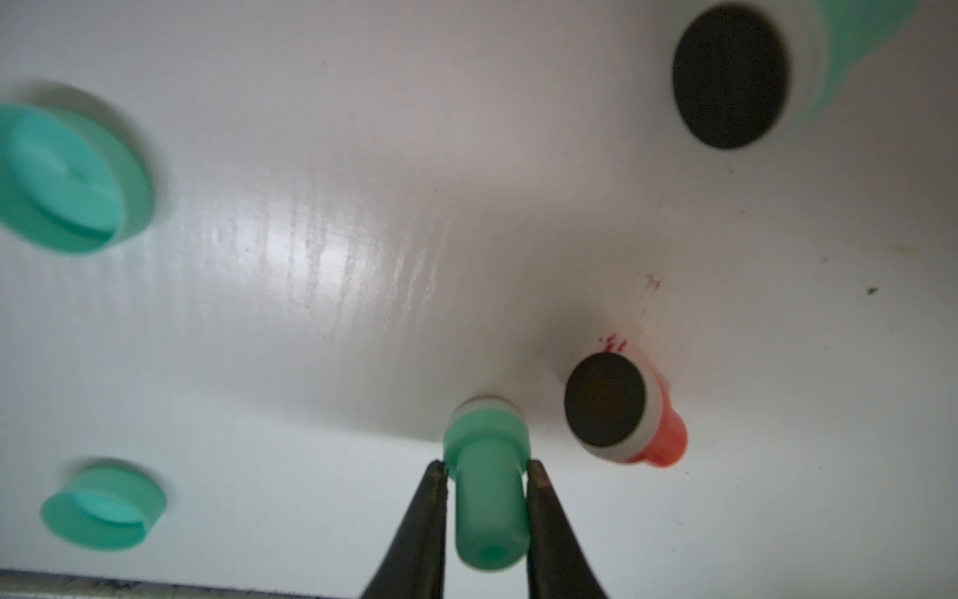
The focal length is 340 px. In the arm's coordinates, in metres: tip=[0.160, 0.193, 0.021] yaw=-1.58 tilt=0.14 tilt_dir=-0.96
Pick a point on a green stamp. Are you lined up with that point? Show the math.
Green stamp: at (486, 518)
Spot straight below the gripper: (489, 484)
Offset right in the picture: about -0.003 m
Offset up in the picture: about 0.011 m, ignoring height (the point only appears below the landing spot because of the viewpoint)
Picture right, in the arm's axes = (cos(yaw), sin(yaw)) = (cos(-1.58), sin(-1.58)) = (-0.009, -1.000)
Picture up, in the arm's axes = (-sin(yaw), cos(yaw)) = (1.000, -0.009)
Move = offset right * picture right + offset up * picture up = -0.003 * (-0.009, -1.000) + 0.011 * (1.000, -0.009) = (0.011, 0.003) m
Target = tip + move = (0.160, 0.193) + (0.011, 0.003) = (0.171, 0.196) m
Length of the move = sqrt(0.011^2 + 0.003^2) = 0.011 m
Lined up (within 0.02 m)? 0.011 < 0.02, so yes
